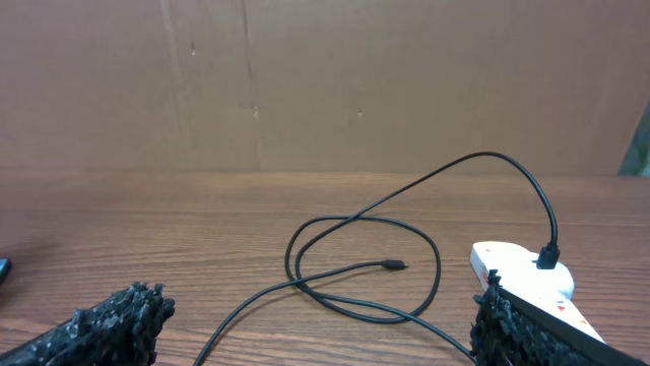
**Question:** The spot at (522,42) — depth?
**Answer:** About 20.8 in.

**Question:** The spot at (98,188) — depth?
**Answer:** About 23.4 in.

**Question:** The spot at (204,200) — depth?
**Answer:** About 21.4 in.

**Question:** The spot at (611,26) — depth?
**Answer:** About 20.1 in.

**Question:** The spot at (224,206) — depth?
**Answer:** About 20.6 in.

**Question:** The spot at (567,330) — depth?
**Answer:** About 2.6 in.

